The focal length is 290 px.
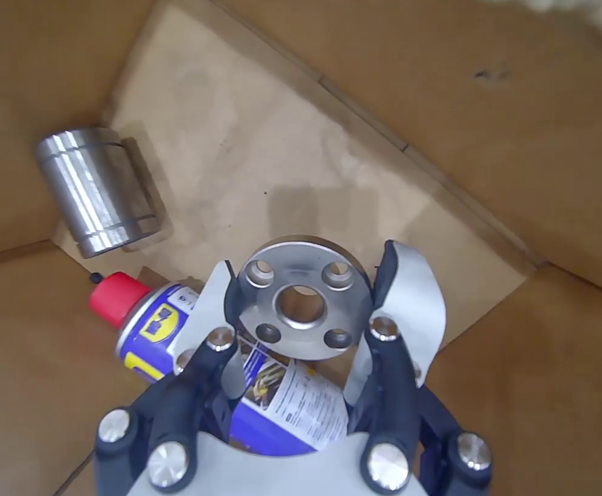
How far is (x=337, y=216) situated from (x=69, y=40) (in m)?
0.18

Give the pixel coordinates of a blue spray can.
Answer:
(151, 335)

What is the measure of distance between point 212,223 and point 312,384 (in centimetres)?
12.5

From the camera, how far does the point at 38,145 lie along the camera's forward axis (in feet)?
0.52

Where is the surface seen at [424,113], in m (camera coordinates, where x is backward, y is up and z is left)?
(-0.127, 0.057, -0.052)

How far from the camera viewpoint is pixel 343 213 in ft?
0.61

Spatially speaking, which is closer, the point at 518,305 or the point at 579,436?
the point at 579,436

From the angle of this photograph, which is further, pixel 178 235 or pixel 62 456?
pixel 178 235

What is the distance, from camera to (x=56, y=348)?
160 millimetres

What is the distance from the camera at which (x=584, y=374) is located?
12.2cm

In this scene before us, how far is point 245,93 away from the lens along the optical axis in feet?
0.58

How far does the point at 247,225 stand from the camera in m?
0.20

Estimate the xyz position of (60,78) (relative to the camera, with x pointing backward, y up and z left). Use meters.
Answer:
(-0.157, 0.097, 0.137)

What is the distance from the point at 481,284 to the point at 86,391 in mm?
247

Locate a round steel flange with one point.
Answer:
[302, 307]

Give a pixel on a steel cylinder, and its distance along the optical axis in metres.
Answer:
[97,197], 0.163 metres

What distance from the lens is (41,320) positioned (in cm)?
16.8

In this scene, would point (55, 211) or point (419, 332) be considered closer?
point (419, 332)

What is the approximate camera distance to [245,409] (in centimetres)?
15.8

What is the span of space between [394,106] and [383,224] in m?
0.07
